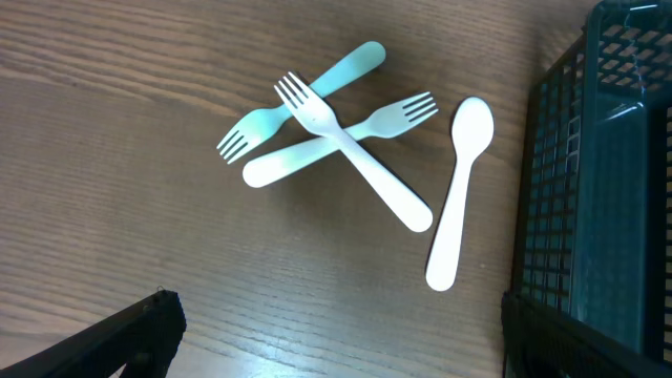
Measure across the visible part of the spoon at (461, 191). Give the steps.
Actual span: about 15.9 cm
Edges: (443, 290), (478, 98)
Span in pixels = sqrt((478 - 443)^2 + (290 - 98)^2) = 195 px
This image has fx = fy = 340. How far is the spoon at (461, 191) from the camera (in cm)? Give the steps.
Depth = focal length * actual span / span in pixels = 340 * 15.9 / 195 = 27.7 cm
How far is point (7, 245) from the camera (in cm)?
25.4
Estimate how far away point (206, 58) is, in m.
0.28
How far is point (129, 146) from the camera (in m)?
0.27
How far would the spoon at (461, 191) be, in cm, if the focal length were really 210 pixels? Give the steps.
Depth = focal length * actual span / span in pixels = 210 * 15.9 / 195 = 17.1 cm
